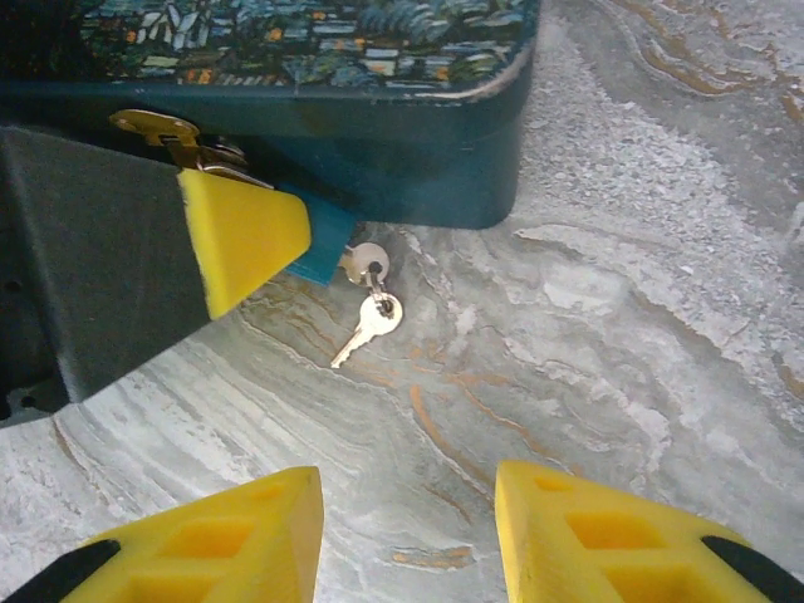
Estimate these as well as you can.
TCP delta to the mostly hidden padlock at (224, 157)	44mm to the left; 52mm up; 52mm forward
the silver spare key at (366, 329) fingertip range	75mm
